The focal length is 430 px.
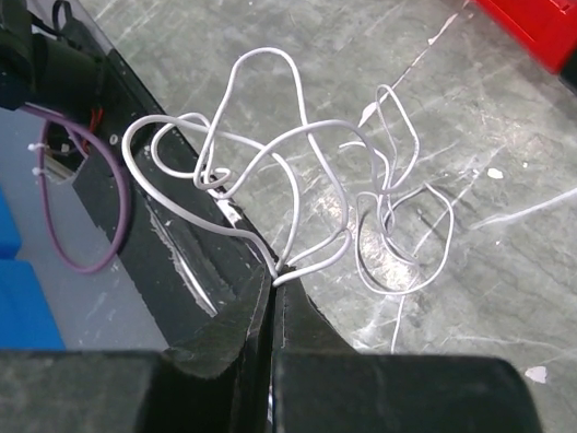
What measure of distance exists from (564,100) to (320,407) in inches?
9.84

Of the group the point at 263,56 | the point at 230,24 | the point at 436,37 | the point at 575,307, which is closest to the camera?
the point at 575,307

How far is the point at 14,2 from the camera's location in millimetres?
334

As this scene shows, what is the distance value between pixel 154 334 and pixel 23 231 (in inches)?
9.25

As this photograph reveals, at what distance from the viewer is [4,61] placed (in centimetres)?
32.5

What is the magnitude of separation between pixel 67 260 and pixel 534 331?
39.8 centimetres

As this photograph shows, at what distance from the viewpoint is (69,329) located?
410mm

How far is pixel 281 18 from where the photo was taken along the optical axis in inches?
12.88

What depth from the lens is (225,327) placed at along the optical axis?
0.294ft

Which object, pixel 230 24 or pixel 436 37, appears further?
pixel 230 24

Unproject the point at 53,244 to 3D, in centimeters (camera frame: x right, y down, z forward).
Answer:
(-24.0, 2.8, 43.6)

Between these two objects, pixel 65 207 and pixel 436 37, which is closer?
pixel 436 37

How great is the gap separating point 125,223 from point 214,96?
0.136 metres

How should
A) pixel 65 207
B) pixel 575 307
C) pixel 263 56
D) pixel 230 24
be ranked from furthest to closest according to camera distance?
1. pixel 65 207
2. pixel 230 24
3. pixel 263 56
4. pixel 575 307

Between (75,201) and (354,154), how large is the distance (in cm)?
29.6

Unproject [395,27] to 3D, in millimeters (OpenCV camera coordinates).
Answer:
(69, -122, 277)

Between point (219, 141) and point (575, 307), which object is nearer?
point (575, 307)

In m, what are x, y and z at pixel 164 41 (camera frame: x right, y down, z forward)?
(-0.114, -0.161, 0.396)

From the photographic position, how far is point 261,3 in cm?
34.0

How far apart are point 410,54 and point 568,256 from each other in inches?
5.88

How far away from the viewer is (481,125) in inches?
9.54

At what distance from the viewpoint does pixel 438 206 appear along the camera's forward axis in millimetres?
249

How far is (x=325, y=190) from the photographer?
289mm
